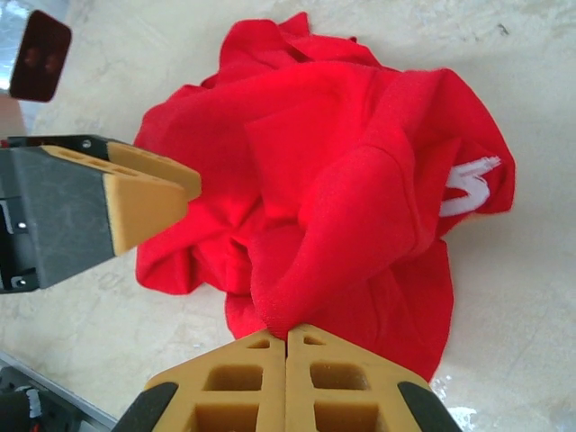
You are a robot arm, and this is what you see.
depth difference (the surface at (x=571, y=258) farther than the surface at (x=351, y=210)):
91 mm
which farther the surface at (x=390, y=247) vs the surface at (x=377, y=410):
the surface at (x=390, y=247)
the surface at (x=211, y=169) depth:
286 mm
